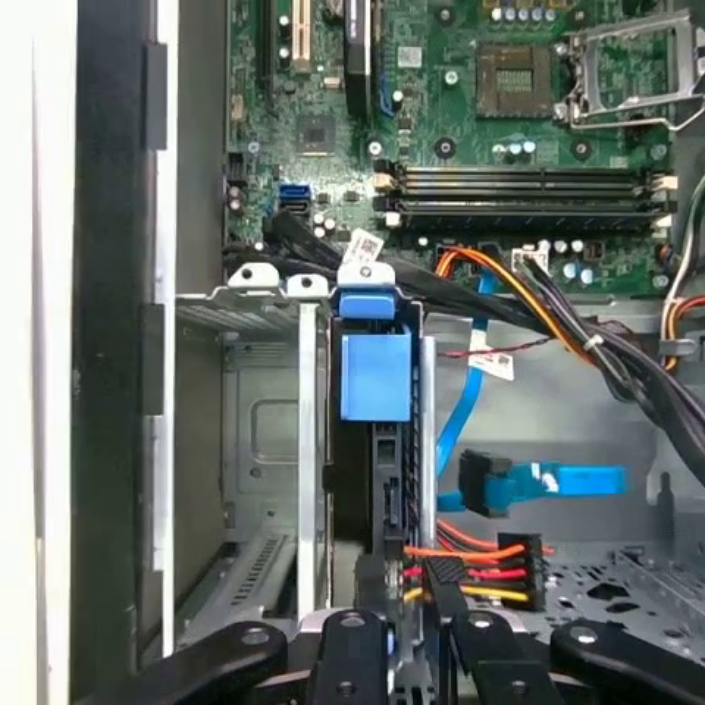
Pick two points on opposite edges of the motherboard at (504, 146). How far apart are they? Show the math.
Actual span: about 24.4 cm
Edges: (229, 143), (669, 148)
Apparent span = sqrt((669 - 229)^2 + (148 - 143)^2) = 440 px
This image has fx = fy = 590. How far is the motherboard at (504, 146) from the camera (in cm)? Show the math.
Distance = focal length * actual span / apparent span = 590 * 24.4 / 440 = 32.7 cm
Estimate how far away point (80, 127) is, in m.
0.16
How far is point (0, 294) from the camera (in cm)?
34.1
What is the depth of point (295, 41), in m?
0.31
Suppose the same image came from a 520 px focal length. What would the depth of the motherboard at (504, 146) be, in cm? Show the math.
Distance = focal length * actual span / apparent span = 520 * 24.4 / 440 = 28.8 cm
